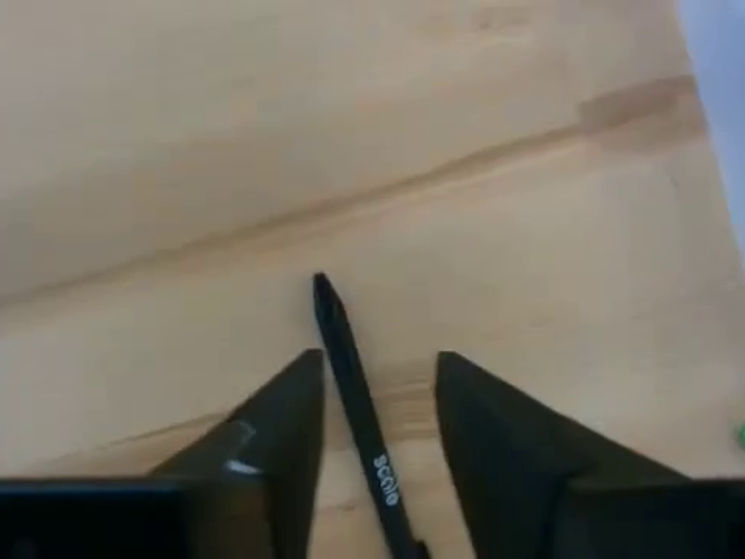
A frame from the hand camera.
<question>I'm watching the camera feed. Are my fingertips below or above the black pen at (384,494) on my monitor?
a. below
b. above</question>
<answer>b.</answer>
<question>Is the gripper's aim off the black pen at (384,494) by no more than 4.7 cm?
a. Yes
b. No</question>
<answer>b.</answer>
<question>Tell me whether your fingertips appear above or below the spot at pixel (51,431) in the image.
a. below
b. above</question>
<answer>b.</answer>
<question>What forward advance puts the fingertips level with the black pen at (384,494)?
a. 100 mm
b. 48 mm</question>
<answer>b.</answer>
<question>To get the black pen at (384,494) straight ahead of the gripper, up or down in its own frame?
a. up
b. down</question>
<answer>b.</answer>
